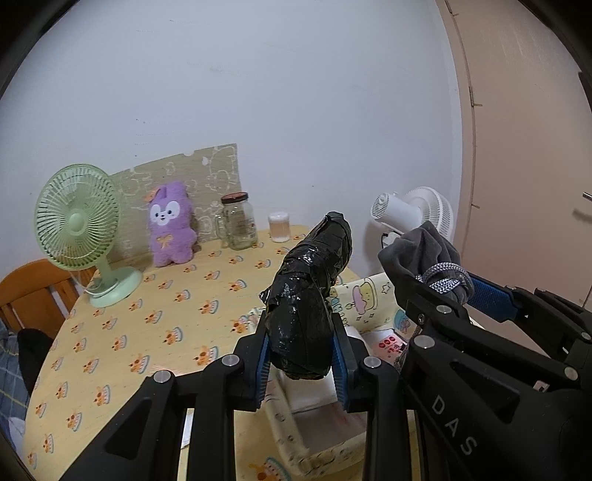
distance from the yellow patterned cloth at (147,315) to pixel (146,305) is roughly 3.7 cm
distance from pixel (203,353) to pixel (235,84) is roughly 67.1 cm
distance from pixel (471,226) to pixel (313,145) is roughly 88.7 cm
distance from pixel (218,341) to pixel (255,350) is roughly 25.9 cm
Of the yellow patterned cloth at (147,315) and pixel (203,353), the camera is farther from the yellow patterned cloth at (147,315).
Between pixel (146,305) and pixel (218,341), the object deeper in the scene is pixel (146,305).
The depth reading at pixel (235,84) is 49.4 cm.
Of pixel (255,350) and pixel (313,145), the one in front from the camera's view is pixel (255,350).
